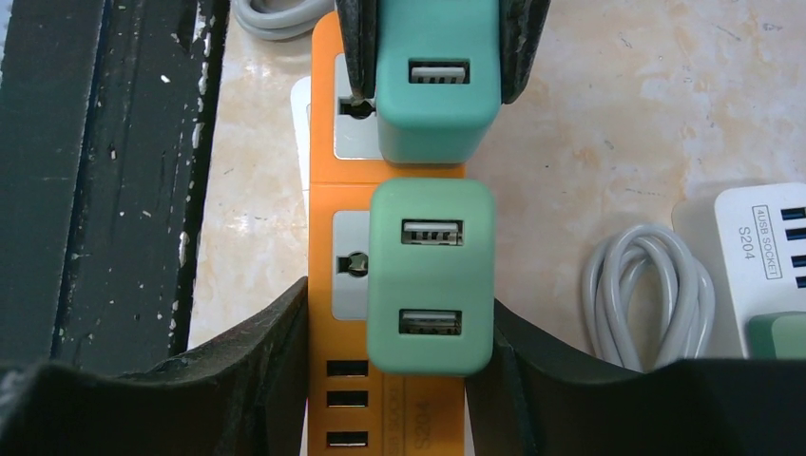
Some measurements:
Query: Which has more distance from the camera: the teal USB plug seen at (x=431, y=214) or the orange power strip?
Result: Of the orange power strip and the teal USB plug seen at (x=431, y=214), the more distant from the viewpoint is the orange power strip.
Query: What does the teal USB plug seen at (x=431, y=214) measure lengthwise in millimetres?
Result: In real life, the teal USB plug seen at (x=431, y=214) is about 39 mm long.
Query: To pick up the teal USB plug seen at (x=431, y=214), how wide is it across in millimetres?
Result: Width-wise, the teal USB plug seen at (x=431, y=214) comes in at 25 mm.
